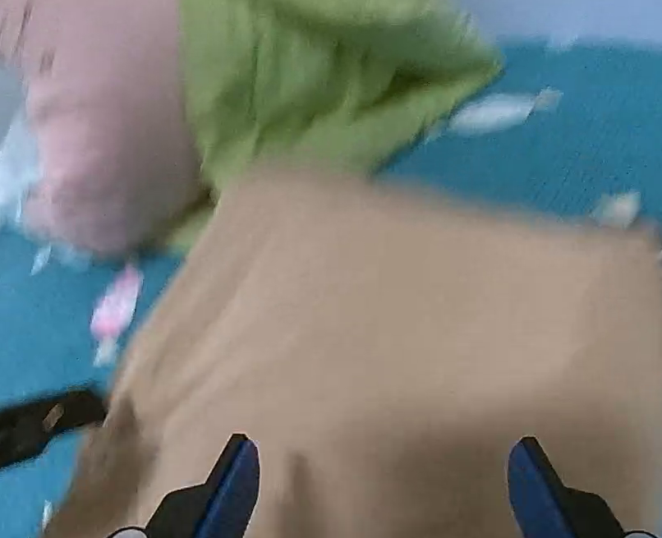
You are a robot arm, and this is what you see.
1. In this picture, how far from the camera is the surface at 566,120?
48.8 centimeters
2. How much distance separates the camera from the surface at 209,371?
20.4 centimeters
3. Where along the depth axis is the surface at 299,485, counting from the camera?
15.2 centimeters
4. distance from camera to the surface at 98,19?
39.3 centimeters
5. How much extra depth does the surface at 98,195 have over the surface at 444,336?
27.8 centimeters
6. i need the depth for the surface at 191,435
18.6 centimeters
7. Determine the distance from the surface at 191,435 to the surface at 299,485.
5.6 centimeters
